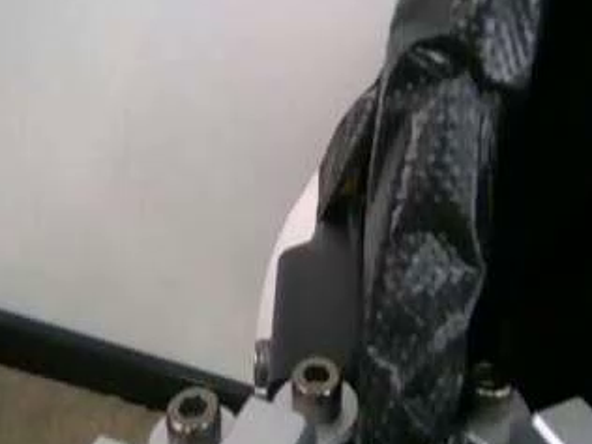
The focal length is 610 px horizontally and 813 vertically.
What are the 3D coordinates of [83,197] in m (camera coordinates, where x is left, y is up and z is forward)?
(0.170, 0.014, 0.490)

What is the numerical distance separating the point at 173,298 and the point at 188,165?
0.349ft

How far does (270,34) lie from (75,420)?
328 mm

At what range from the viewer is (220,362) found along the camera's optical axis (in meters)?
0.566

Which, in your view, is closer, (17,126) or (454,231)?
(454,231)

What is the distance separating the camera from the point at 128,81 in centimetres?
44.3

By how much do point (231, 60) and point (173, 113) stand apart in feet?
0.182

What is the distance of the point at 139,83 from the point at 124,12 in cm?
4.0

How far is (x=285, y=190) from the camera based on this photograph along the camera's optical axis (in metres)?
0.474

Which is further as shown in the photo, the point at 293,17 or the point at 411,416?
the point at 293,17

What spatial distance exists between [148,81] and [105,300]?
0.562 ft

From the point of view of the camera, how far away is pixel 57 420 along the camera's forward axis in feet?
1.820

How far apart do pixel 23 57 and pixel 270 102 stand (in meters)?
0.178

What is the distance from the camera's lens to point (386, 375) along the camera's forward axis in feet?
0.292

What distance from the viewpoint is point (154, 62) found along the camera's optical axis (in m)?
0.435

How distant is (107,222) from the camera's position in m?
0.499

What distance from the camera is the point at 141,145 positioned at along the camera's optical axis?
46.6 cm

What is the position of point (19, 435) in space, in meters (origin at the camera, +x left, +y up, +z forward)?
(0.244, -0.142, 0.539)

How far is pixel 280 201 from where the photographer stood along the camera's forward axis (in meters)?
0.480

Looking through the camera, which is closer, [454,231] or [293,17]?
[454,231]

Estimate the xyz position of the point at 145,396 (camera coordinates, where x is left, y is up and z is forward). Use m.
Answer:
(0.143, -0.124, 0.578)
